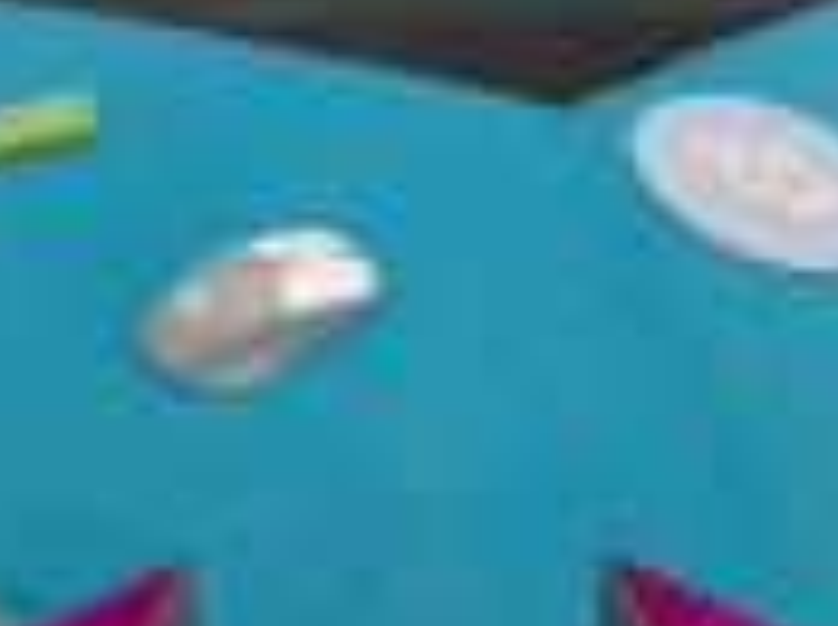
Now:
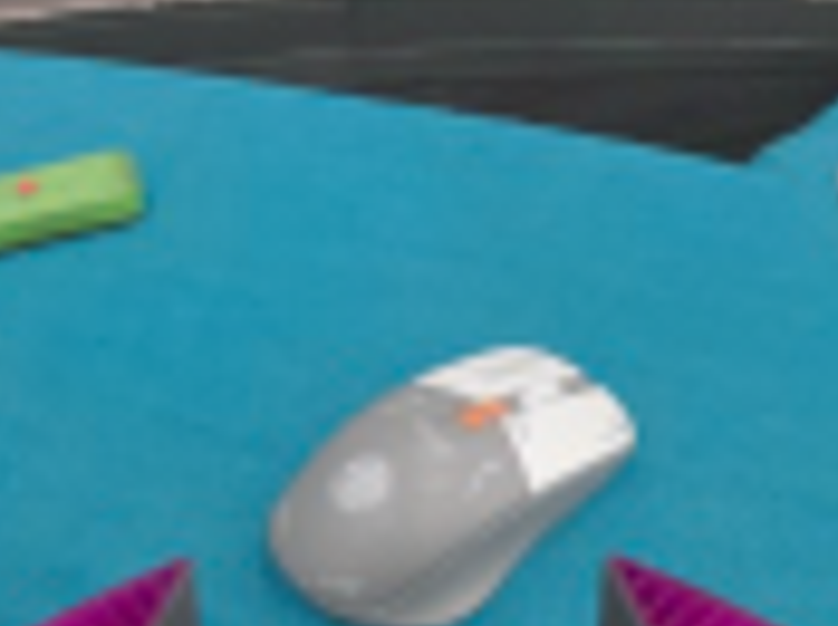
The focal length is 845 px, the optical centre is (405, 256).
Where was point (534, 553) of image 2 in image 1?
[294, 360]
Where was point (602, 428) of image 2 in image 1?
[351, 282]
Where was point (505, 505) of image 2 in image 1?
[266, 318]
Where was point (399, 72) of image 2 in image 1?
[333, 18]
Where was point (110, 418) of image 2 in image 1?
[62, 268]
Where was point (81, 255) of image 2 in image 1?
[55, 164]
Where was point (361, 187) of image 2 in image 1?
[253, 120]
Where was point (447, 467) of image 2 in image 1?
[237, 295]
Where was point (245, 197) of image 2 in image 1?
[171, 125]
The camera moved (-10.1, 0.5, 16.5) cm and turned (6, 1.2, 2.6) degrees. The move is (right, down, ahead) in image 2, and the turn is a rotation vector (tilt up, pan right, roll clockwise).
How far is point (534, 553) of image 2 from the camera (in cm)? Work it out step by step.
Same point in image 1: (294, 360)
Lens distortion: too large to triangulate
Depth ≈ 25.4 cm
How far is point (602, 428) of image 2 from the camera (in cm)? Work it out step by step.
Same point in image 1: (351, 282)
Lens distortion: small
With the camera's turn undone = (351, 282) rotated by (-6, -1.2, -2.6) degrees = (336, 374)
Shift in x = 336 - 602 = -266 px
Pixels from centre = 336 - 405 = -69 px
Depth = (focal length · move right - pixels from centre · move ahead) / shift = (845 · (-10.1) - (-69) · 16.5) / (-266) = (-8534.5 - (-1138.5)) / (-266) = -7396 / (-266) = 27.8 cm
